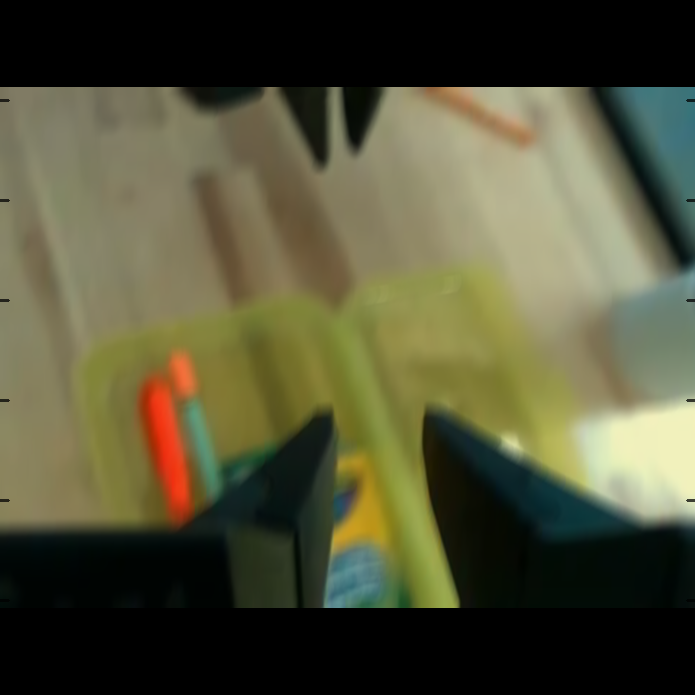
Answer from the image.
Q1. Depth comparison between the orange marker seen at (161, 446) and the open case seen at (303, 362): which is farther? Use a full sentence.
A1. Out of the orange marker seen at (161, 446) and the open case seen at (303, 362), the one further from the camera is the open case.

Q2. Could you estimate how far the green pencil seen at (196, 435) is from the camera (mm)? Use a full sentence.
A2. Measured from the camera, the green pencil seen at (196, 435) is 266 millimetres away.

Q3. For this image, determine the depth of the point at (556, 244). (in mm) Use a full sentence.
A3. The camera's distance to the point at (556, 244) comes out to 418 millimetres.

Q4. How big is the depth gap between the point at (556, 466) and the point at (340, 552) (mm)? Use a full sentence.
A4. The depth of the point at (556, 466) exceeds that of the point at (340, 552) by 98 millimetres.

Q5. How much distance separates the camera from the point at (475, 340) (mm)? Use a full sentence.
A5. Looking through the camera, the point at (475, 340) is about 355 millimetres away.

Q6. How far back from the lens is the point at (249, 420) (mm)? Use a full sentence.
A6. In camera coordinates, the point at (249, 420) has a depth of 281 millimetres.

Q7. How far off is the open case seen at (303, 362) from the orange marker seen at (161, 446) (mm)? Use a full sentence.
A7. The segment joining the orange marker seen at (161, 446) and the open case seen at (303, 362) has a length of 99 millimetres.

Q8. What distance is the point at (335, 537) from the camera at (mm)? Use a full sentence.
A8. The point at (335, 537) is at a depth of 249 millimetres.

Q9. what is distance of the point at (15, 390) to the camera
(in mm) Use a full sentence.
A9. The camera's distance to the point at (15, 390) comes out to 244 millimetres.

